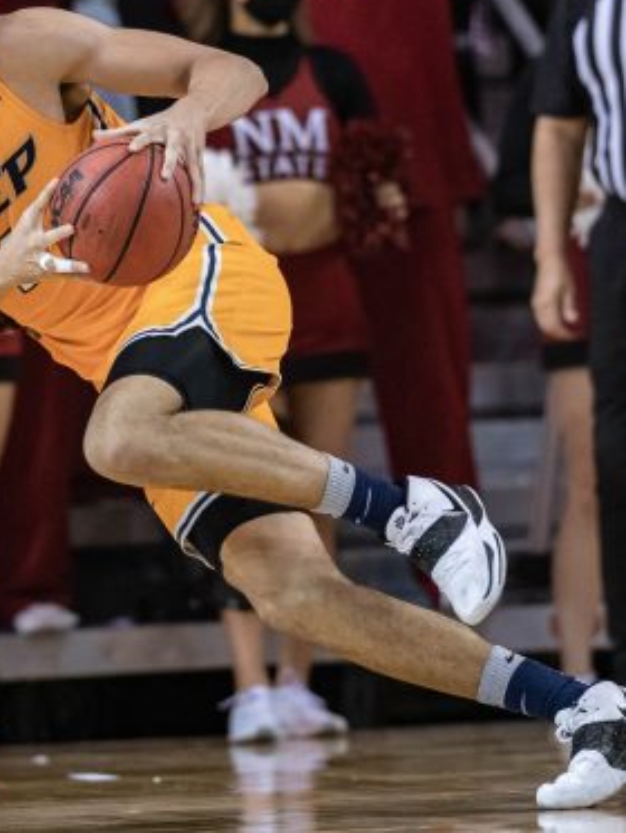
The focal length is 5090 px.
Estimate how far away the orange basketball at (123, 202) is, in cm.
950.8
